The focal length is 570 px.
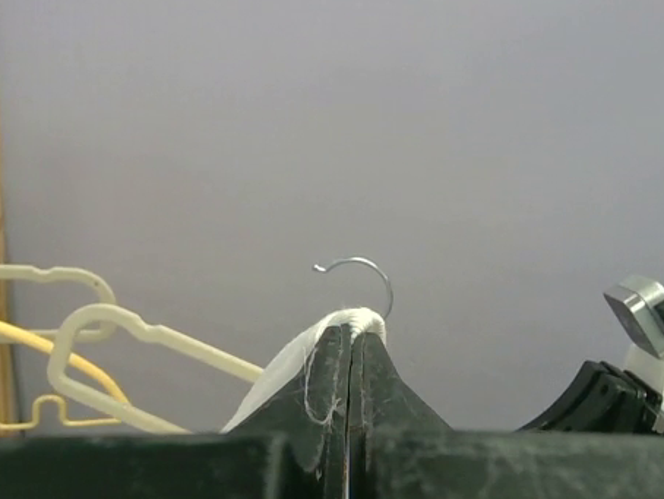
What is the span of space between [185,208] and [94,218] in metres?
0.133

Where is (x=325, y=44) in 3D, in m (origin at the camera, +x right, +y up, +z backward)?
(-0.006, 0.217, -0.619)

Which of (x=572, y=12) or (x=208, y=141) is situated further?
(x=208, y=141)

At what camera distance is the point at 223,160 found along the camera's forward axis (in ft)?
2.265

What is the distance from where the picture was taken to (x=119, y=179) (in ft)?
2.403

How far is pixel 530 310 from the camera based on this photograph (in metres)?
0.665

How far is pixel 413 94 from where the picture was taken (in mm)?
617

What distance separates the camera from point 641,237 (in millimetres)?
617

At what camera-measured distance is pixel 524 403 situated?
707 millimetres

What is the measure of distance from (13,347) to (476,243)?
0.703m

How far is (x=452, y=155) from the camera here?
628mm

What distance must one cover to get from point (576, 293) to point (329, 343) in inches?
23.34

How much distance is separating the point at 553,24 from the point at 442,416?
1.582 ft

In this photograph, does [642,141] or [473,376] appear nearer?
[642,141]

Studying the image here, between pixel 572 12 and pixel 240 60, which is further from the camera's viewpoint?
pixel 240 60

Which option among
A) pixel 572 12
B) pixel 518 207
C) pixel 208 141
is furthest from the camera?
pixel 208 141

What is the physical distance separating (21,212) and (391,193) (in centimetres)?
50.3

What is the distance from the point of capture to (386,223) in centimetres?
66.8

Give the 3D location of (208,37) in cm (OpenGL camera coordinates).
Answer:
(-13.5, 23.3, -64.5)

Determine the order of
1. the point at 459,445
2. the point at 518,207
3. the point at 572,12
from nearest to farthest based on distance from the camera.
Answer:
the point at 459,445 < the point at 572,12 < the point at 518,207

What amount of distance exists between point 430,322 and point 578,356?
18.2 cm

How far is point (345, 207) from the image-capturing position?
67.4 cm

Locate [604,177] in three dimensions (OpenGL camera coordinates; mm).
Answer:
(292, 77, -604)
